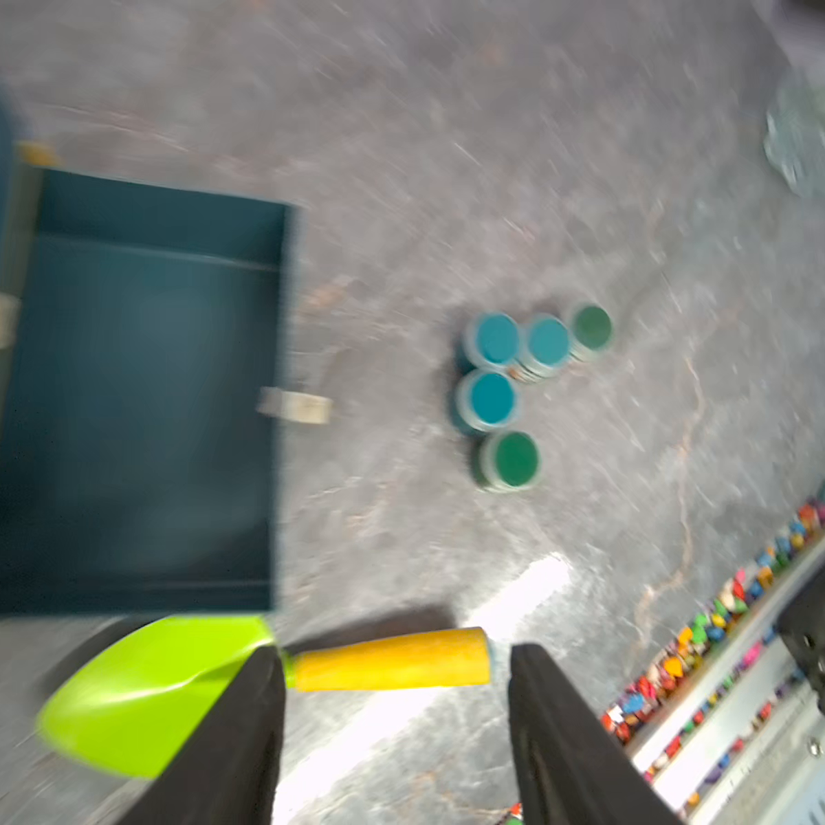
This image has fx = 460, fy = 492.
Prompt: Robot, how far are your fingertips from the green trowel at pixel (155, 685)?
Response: roughly 7.5 in

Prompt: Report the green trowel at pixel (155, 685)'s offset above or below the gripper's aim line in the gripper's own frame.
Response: down 5.0 in

